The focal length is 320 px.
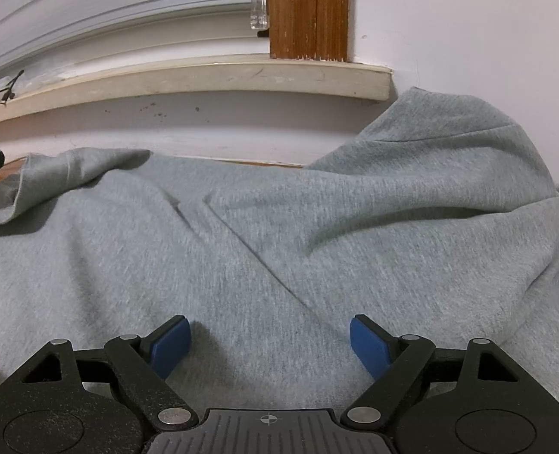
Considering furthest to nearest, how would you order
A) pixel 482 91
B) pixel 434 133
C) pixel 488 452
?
pixel 482 91 → pixel 434 133 → pixel 488 452

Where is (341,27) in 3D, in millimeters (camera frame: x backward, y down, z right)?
(-243, -178, 56)

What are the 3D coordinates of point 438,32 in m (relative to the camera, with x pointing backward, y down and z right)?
(-0.232, -0.184, 0.148)

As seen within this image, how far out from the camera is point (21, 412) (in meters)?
0.041

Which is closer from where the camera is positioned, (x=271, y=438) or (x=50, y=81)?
(x=271, y=438)

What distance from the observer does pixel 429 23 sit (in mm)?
230

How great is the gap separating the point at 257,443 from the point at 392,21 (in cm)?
31.3

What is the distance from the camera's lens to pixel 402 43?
0.245 m

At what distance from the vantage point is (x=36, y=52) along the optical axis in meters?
0.278

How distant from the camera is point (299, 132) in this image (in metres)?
0.284

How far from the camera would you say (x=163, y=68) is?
21.0 cm

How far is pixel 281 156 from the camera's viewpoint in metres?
0.291

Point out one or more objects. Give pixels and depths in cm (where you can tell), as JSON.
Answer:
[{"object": "sill", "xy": [186, 79], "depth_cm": 21.6}, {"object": "grey garment", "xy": [263, 234]}]

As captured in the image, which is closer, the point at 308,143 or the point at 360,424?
the point at 360,424

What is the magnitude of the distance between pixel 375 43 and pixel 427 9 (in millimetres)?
66

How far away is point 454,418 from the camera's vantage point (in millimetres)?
49

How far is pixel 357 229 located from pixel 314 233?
0.022 m

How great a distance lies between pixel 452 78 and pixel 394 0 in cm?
9.1
